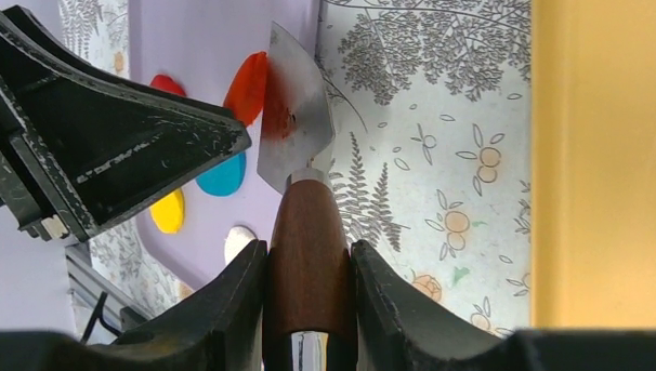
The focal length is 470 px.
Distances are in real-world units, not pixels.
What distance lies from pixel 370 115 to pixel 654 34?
12.9 cm

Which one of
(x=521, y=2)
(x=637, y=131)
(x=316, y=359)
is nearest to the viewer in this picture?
(x=316, y=359)

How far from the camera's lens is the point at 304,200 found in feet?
0.511

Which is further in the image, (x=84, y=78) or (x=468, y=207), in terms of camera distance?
(x=468, y=207)

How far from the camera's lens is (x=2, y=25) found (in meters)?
0.164

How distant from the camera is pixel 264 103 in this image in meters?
0.252

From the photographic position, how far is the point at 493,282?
0.224 m

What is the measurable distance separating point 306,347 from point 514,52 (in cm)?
15.6

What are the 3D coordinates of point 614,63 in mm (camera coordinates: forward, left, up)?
(174, -104, 45)

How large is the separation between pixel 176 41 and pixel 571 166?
30.1 centimetres

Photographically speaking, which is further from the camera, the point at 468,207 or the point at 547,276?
the point at 468,207

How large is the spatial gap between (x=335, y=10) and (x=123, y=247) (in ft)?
1.304

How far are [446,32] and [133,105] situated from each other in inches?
5.65

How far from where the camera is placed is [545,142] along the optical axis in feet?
0.630

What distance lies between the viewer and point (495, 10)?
0.662 ft

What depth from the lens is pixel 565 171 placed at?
0.190m

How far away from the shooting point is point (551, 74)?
0.186m

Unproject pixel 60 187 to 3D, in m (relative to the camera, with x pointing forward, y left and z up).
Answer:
(0.180, 0.106, -0.001)

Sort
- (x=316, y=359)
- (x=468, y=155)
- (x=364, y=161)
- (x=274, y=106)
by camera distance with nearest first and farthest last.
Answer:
(x=316, y=359) → (x=468, y=155) → (x=274, y=106) → (x=364, y=161)

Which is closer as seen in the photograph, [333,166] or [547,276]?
[547,276]

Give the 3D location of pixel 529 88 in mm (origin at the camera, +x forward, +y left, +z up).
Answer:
(198, -84, 41)

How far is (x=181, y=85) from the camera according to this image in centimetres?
37.5

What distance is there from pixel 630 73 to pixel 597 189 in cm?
4.4
